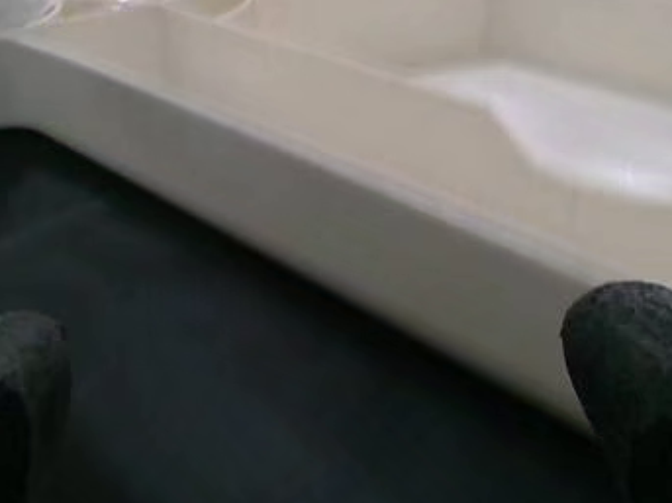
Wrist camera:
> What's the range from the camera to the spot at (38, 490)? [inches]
~3 in
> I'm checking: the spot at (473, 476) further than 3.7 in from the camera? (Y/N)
Y
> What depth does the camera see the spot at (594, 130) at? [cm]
~30 cm
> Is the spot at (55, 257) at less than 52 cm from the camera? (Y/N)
Y
